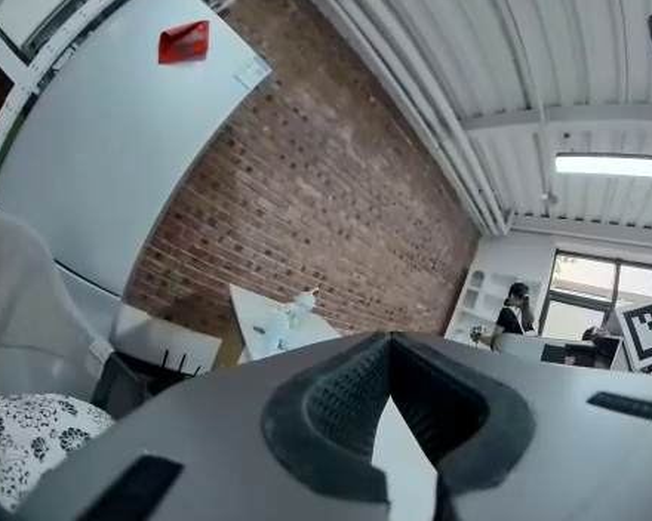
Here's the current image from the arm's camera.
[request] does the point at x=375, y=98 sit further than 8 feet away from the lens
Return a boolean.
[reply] False
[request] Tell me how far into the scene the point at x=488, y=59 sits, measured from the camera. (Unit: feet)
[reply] About 3 feet.
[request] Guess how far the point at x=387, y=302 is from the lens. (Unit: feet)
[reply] It's roughly 7 feet from the lens.
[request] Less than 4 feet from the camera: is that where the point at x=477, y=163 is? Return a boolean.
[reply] False
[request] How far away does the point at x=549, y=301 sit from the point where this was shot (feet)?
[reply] The depth is 7 feet.
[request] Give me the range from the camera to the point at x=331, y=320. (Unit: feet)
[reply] I'd say 6 feet.
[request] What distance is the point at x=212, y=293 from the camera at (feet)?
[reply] I'd estimate 4 feet.
